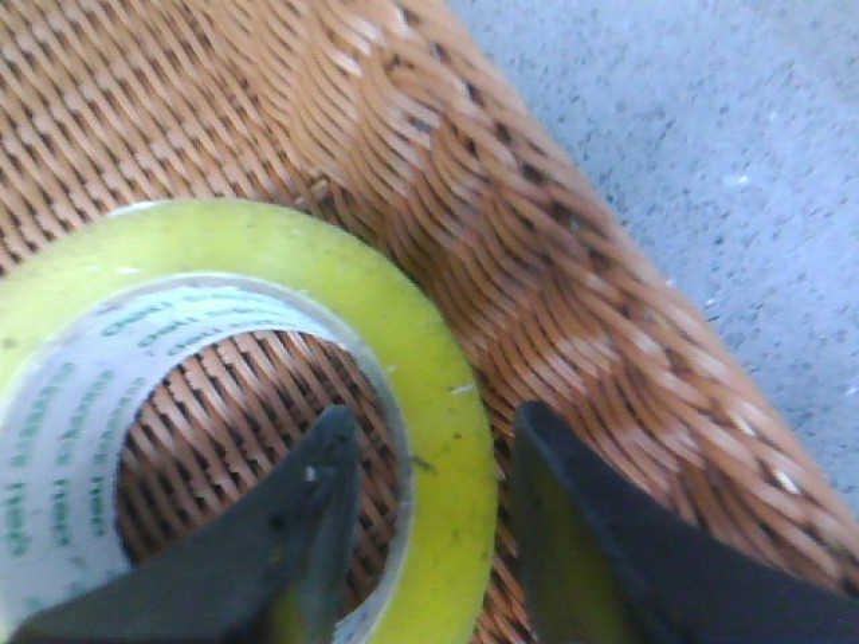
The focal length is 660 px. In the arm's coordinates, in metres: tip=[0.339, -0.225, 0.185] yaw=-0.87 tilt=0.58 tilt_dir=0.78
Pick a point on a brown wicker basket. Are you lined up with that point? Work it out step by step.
Brown wicker basket: at (359, 113)
Where the gripper would land: (428, 482)
Offset right in the image ~ -0.020 m
Offset up in the image ~ 0.083 m
Image right, in the arm's axes = (cos(yaw), sin(yaw)) = (cos(-0.87), sin(-0.87)) = (0.645, -0.764)
Image up, in the arm's axes = (-sin(yaw), cos(yaw)) = (0.764, 0.645)
Move = offset right * image right + offset up * image up = -0.020 * (0.645, -0.764) + 0.083 * (0.764, 0.645) = (0.051, 0.069) m
Target = tip + move = (0.339, -0.225) + (0.051, 0.069) = (0.390, -0.156) m
Length of the move = sqrt(0.051**2 + 0.069**2) = 0.086 m
Lined up (within 0.02 m)? 0.086 >= 0.02, so no
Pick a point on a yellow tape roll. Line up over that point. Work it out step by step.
Yellow tape roll: at (150, 285)
Where the gripper would land: (428, 482)
Offset right in the image ~ -0.054 m
Offset up in the image ~ 0.035 m
Image right, in the arm's axes = (cos(yaw), sin(yaw)) = (cos(-0.87), sin(-0.87)) = (0.645, -0.764)
Image up, in the arm's axes = (-sin(yaw), cos(yaw)) = (0.764, 0.645)
Move = offset right * image right + offset up * image up = -0.054 * (0.645, -0.764) + 0.035 * (0.764, 0.645) = (-0.008, 0.064) m
Target = tip + move = (0.339, -0.225) + (-0.008, 0.064) = (0.331, -0.161) m
Length of the move = sqrt((-0.008)**2 + 0.064**2) = 0.064 m
Lined up already (within 0.02 m)? 0.064 >= 0.02, so no
